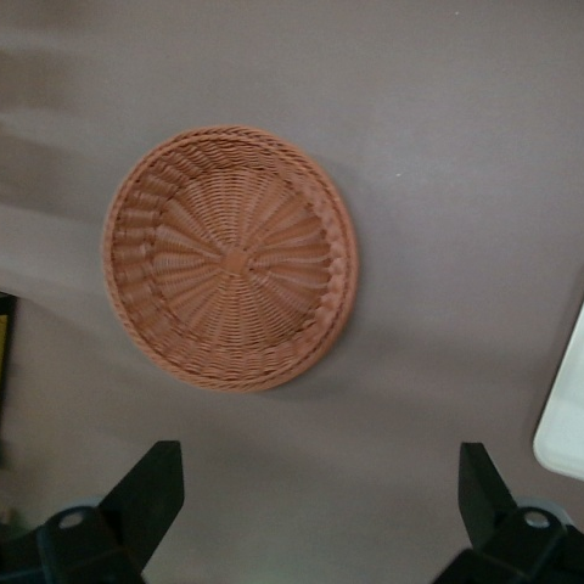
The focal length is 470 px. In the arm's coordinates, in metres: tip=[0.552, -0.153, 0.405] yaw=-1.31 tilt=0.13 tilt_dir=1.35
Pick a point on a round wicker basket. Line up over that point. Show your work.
Round wicker basket: pixel (230, 258)
Spot straight below the gripper: (385, 305)
Gap right in the image ≈ -0.183 m
Gap up in the image ≈ 0.058 m
Image right, in the arm's axes = (cos(yaw), sin(yaw)) = (cos(-1.31), sin(-1.31)) = (0.258, -0.966)
Image up, in the arm's axes = (-sin(yaw), cos(yaw)) = (0.966, 0.258)
Move = gap right · image right + gap up · image up = -0.183 · (0.258, -0.966) + 0.058 · (0.966, 0.258) = (0.009, 0.192) m
Target = tip + move = (0.552, -0.153) + (0.009, 0.192) = (0.561, 0.039) m
Distance to move = √(0.009² + 0.192²) = 0.192 m
Lined up before moving (within 0.02 m)? 0.192 ≥ 0.02, so no
